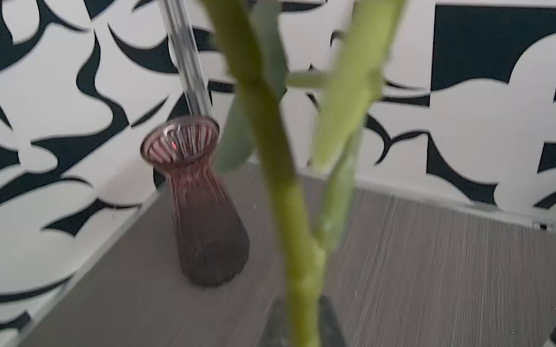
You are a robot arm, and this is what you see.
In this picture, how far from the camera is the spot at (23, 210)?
around 598 millimetres

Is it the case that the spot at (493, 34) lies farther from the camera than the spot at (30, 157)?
no

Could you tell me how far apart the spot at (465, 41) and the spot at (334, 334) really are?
around 548 millimetres

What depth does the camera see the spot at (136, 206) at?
around 780 millimetres

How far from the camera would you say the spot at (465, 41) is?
around 524 millimetres

